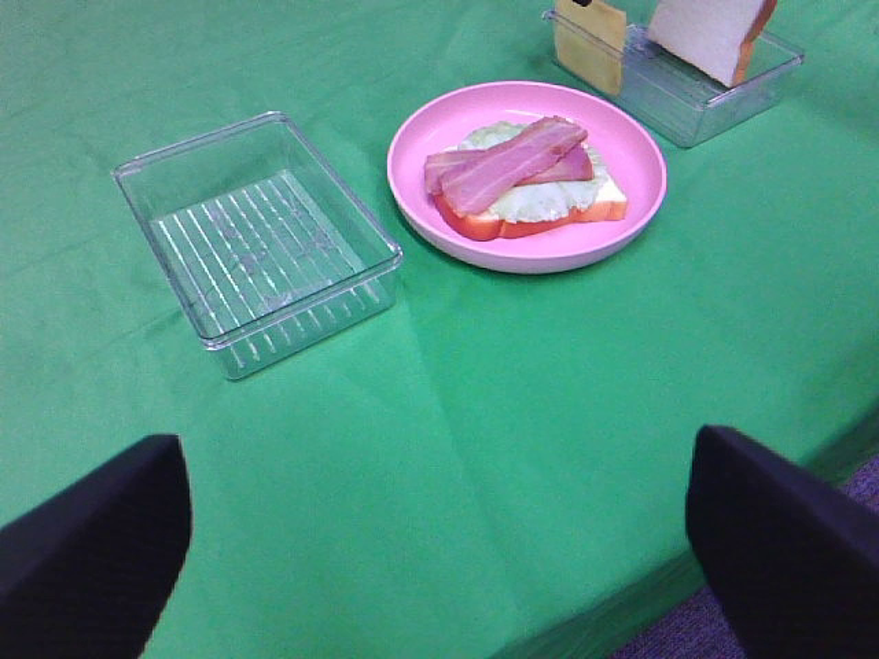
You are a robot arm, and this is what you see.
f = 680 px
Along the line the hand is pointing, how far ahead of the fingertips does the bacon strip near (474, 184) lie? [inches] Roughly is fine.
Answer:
approximately 15in
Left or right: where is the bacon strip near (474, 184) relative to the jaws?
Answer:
right
